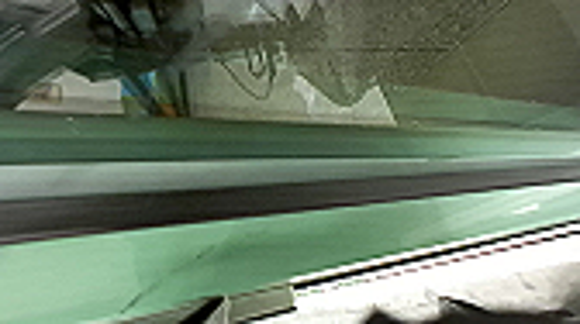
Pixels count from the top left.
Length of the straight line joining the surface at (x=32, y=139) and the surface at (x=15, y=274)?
7cm.
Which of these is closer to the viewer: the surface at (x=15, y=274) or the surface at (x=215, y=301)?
The surface at (x=215, y=301).
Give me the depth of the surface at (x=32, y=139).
13cm.
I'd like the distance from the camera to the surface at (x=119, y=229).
15cm.
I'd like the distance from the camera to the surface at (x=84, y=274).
17cm.
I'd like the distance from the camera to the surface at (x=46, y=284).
17cm.
